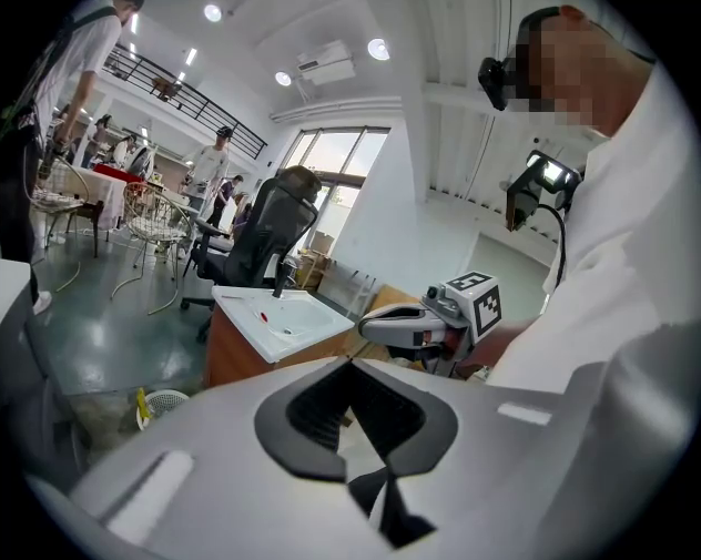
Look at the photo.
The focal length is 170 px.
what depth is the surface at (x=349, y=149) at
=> 3928 mm or so.
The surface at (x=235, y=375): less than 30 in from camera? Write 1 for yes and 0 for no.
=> 1
